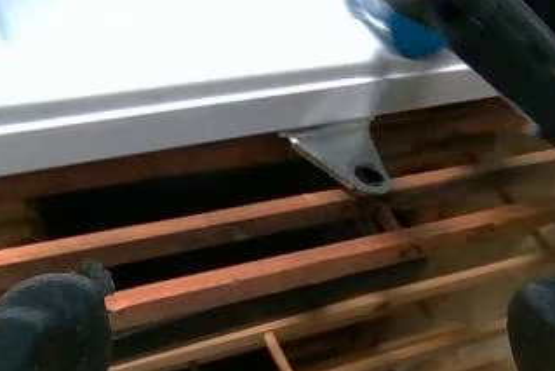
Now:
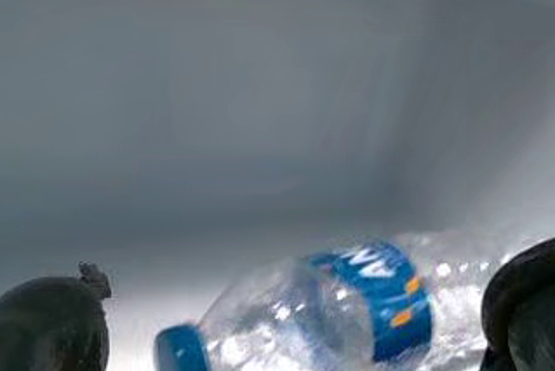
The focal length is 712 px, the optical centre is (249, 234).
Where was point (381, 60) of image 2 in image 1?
out of view
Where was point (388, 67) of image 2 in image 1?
out of view
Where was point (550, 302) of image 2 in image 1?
on the gripper
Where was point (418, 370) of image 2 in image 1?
out of view
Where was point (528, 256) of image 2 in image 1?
on the gripper
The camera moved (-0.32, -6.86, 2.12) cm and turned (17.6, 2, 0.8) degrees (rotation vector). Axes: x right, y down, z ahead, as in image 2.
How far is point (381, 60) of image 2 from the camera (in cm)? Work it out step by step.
Match in image 1: out of view, so can't triangulate
Depth by eye ≈ 43.0 cm
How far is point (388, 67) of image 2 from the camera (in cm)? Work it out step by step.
Match in image 1: out of view, so can't triangulate
Depth by eye ≈ 43.5 cm
